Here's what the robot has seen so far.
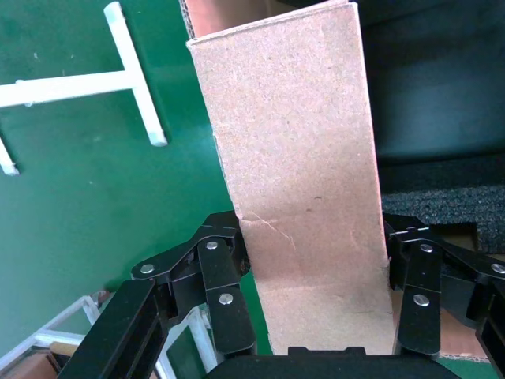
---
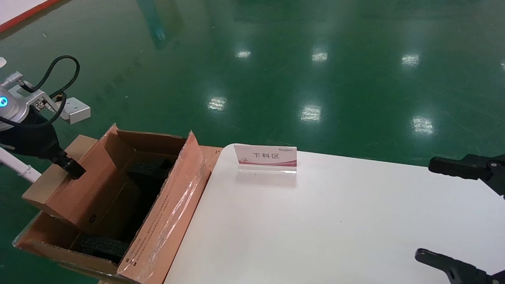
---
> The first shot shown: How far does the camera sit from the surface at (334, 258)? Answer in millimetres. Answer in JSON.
{"estimate_mm": 130}
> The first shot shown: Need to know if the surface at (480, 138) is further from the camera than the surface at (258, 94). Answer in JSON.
{"estimate": true}
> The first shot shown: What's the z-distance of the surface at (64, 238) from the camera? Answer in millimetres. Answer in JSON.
{"estimate_mm": 1712}
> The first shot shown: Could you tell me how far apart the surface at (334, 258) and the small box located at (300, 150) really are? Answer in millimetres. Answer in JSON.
{"estimate_mm": 44}
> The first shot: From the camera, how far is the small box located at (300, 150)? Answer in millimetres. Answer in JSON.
{"estimate_mm": 120}
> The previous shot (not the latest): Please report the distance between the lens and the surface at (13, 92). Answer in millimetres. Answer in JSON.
{"estimate_mm": 821}
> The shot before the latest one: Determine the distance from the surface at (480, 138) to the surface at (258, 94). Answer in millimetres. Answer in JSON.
{"estimate_mm": 392}
